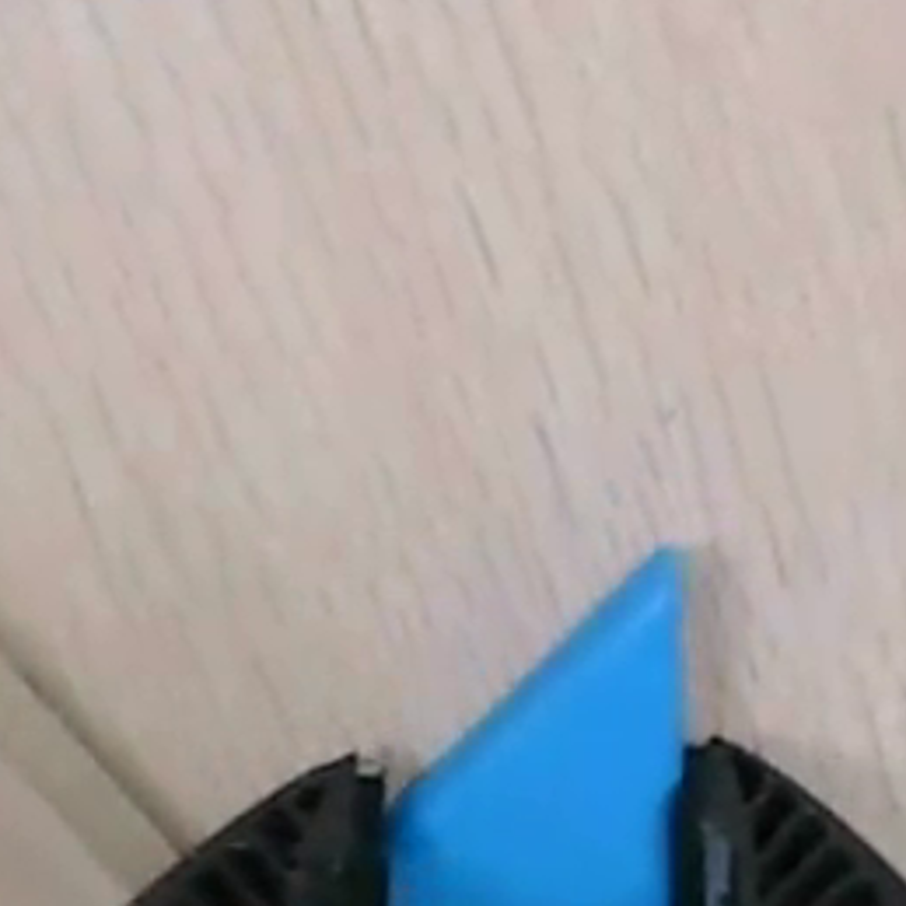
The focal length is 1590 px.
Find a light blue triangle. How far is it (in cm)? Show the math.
Location: (536, 830)
Edge pixels: (393, 844), (669, 841)
Size in the image = √((669 - 393)² + (844 - 841)²) = 276 px
True size ≈ 2.1 cm
Distance from the camera = focal length × true size / size in the image = 1590 × 2.1 / 276 = 12.1 cm
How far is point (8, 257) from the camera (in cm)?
11.1
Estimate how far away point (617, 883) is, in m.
0.122
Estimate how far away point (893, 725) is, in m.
0.128
